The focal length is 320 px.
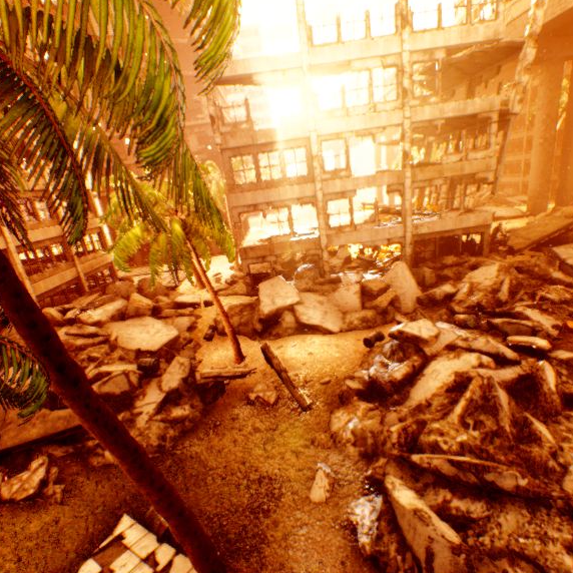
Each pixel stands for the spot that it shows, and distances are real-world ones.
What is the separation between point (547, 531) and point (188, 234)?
13383 millimetres

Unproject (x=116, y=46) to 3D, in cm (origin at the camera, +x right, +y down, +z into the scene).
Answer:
(-127, -180, 246)

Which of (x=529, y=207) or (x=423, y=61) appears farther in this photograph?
(x=529, y=207)

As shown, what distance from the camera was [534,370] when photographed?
8.59m

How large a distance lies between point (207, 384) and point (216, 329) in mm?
4870

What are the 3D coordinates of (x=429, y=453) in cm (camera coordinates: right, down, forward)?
(337, 393, 742)

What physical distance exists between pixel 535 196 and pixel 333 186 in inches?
1013

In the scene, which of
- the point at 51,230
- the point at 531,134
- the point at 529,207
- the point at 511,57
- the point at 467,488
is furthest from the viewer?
the point at 531,134

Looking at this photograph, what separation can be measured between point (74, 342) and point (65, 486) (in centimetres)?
806

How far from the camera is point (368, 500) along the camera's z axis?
300 inches

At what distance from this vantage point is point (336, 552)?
266 inches

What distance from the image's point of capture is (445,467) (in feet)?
22.3

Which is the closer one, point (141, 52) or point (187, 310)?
point (141, 52)

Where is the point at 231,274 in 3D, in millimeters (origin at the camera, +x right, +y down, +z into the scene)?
(-4589, -956, 27198)

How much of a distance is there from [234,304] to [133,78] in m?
16.7

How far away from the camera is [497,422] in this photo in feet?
25.3

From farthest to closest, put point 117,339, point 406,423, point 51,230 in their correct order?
point 51,230, point 117,339, point 406,423

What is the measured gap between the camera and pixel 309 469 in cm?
886

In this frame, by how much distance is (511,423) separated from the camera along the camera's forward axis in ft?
25.4

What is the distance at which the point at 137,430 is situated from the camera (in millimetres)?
11389

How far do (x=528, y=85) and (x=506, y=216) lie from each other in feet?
84.9

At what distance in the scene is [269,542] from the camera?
7248mm

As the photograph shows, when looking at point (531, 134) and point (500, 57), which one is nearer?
point (500, 57)
